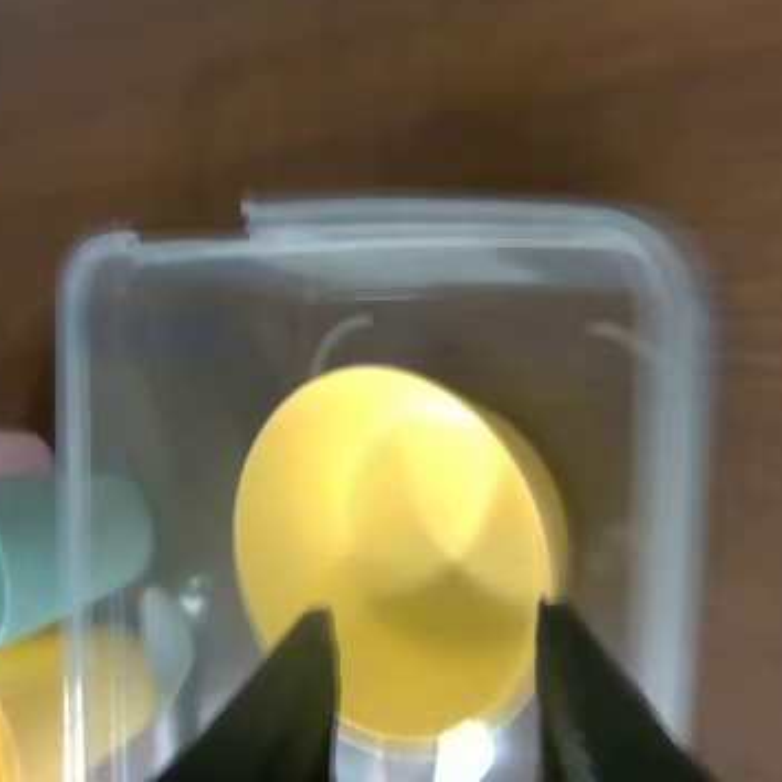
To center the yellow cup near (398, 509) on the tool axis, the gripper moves 0.01 m left and 0.08 m down.
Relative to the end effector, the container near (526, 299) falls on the right.
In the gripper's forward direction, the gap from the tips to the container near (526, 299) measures 0.17 m.
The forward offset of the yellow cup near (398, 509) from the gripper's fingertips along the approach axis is 0.15 m.
